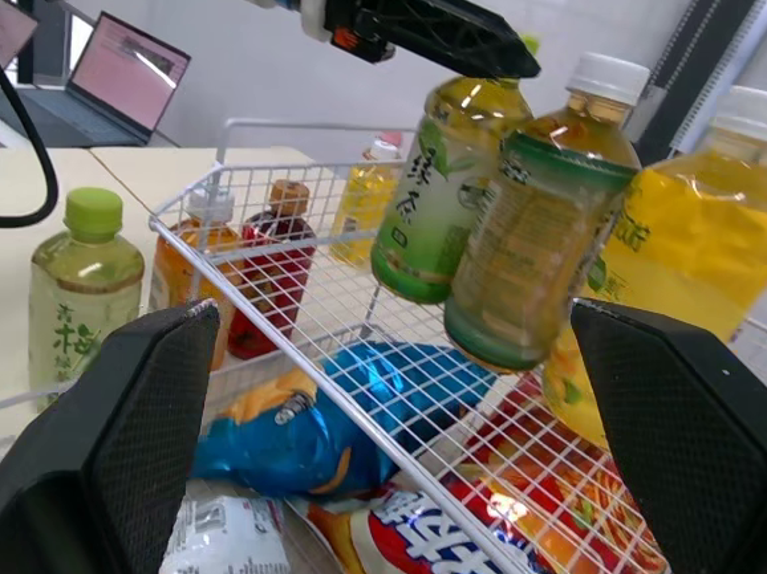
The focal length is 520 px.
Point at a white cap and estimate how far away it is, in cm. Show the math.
Position in the image: (601, 76)
Edge pixels: (575, 69), (643, 87)
Size in the image = √((643 − 575)² + (87 − 69)²) = 70 px
Physical size ≈ 2.9 cm
Depth = focal length × physical size ÷ size in the image = 520 × 2.9 ÷ 70 = 21.5 cm
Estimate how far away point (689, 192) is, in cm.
19.4
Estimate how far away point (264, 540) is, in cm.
26.3
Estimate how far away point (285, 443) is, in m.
0.270
